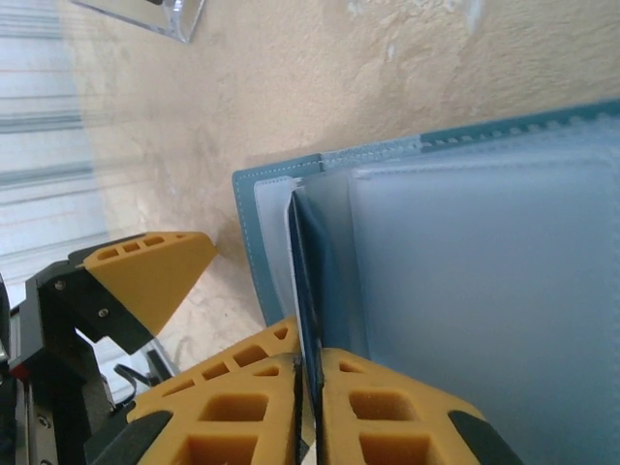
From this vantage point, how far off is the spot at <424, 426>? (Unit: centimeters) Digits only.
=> 5.9
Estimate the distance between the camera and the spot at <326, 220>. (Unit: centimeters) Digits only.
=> 10.6
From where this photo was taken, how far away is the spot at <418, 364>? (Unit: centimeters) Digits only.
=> 10.4
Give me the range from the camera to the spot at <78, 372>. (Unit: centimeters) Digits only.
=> 15.0
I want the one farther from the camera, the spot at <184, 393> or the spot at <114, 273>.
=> spot at <114, 273>
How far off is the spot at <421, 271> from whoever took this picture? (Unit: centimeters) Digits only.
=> 9.5
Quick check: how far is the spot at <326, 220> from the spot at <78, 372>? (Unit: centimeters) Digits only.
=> 12.1
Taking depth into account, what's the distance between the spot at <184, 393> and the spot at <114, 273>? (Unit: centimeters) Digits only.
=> 14.4
